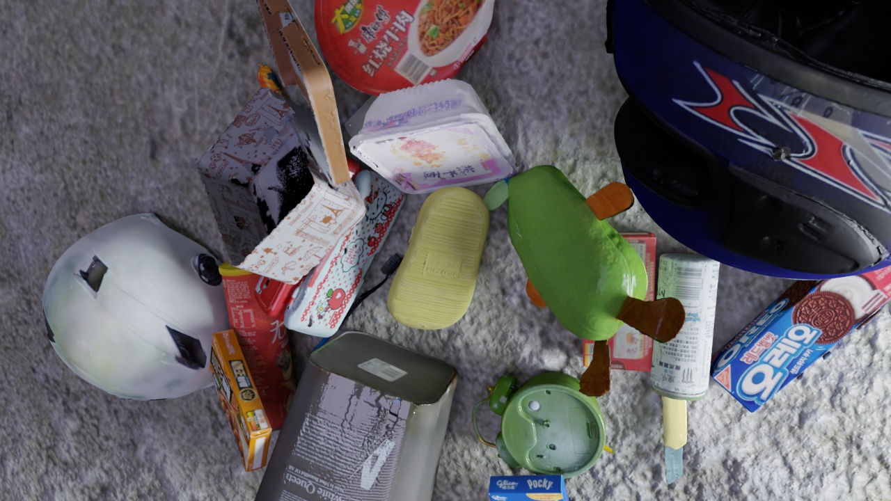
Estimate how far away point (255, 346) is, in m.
0.771
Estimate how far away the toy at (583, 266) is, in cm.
64.1
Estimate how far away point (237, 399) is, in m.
0.729
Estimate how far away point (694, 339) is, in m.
0.636
